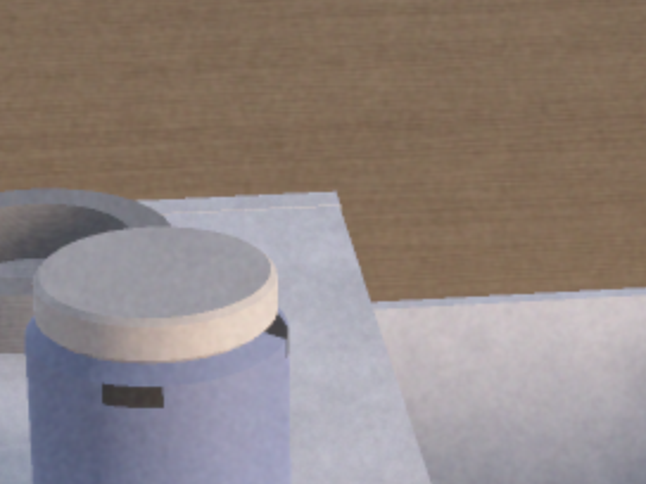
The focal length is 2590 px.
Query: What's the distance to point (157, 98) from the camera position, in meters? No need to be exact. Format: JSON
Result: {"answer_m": 2.6}
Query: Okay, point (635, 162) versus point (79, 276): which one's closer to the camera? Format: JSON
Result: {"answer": "point (79, 276)"}
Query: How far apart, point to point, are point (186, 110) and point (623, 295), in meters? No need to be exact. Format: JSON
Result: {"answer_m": 1.5}
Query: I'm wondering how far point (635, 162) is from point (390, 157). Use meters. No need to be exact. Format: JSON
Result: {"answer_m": 0.2}
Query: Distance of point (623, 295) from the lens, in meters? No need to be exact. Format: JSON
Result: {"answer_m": 1.1}
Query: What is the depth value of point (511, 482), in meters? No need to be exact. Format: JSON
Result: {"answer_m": 1.2}
